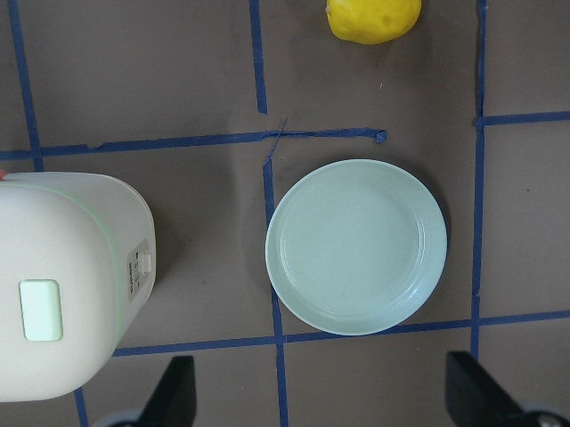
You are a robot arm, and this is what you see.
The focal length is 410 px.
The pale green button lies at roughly 11.0 inches from the camera.
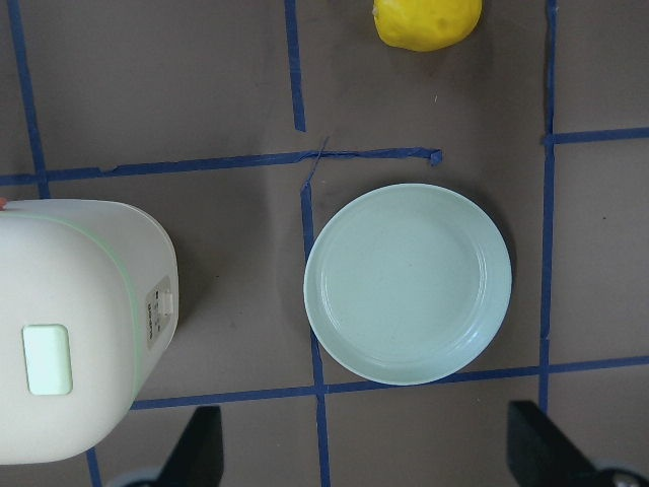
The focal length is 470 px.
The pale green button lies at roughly 10.9 inches from the camera.
